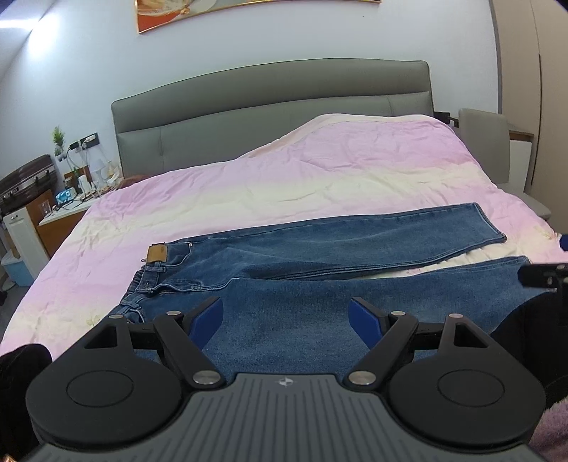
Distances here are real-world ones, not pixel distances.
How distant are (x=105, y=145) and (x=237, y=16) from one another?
3.788ft

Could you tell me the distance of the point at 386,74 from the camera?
3.948ft

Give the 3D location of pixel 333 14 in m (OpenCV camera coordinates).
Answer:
(0.276, -1.289, 1.105)

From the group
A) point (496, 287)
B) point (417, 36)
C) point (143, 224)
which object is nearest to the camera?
point (496, 287)

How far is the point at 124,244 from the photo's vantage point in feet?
2.196

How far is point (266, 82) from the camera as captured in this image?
4.011 ft

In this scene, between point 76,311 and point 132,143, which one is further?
point 132,143

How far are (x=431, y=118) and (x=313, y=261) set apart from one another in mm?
1088

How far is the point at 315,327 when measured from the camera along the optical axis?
0.375 meters

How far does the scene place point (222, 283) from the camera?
1.505 ft

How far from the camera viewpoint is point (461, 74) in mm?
1259

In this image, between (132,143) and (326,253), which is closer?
(326,253)

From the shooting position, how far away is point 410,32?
113.9 centimetres

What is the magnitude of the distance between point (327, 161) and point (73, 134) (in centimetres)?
171.0

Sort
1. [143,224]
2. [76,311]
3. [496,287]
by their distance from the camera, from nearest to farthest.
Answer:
[496,287] → [76,311] → [143,224]

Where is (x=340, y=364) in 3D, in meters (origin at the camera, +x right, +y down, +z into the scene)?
(0.074, 0.172, 0.323)

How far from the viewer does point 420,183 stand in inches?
31.21

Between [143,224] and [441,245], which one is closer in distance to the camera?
[441,245]

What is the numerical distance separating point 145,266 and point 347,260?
0.440 meters

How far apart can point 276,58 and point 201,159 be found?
71.9 cm

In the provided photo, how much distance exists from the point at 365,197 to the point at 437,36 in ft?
4.811

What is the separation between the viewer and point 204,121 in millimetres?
1256

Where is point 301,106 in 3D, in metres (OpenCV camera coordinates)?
(0.080, -0.677, 1.259)
